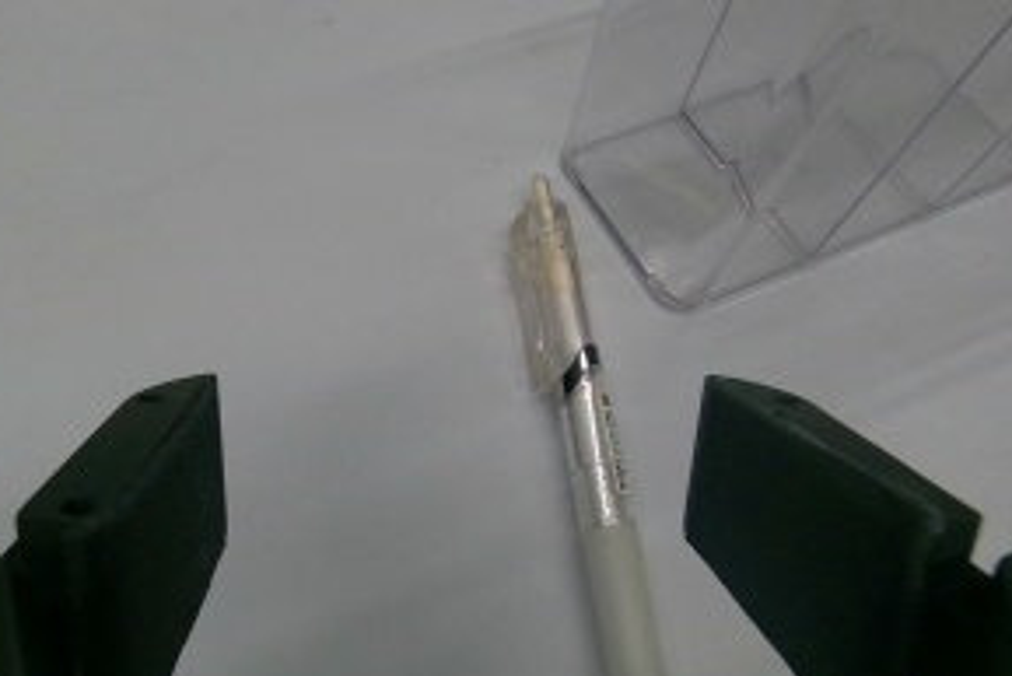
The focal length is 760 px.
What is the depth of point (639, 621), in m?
0.15
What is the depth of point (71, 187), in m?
0.20
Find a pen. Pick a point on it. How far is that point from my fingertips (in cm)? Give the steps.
Where the fingertips would meet: at (474, 471), depth ~ 11.4 cm
Pen: at (586, 457), depth ~ 16.7 cm
Ahead = object depth - fingertip depth = 16.7 - 11.4 = 5.3 cm
Right of the fingertips ~ 2.9 cm
Down from the fingertips ~ 0.0 cm
Total distance = sqrt(ahead**2 + right**2 + down**2) = sqrt(5.3**2 + 2.9**2 + 0.0**2) = 6.0 cm
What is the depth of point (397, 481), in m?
0.17
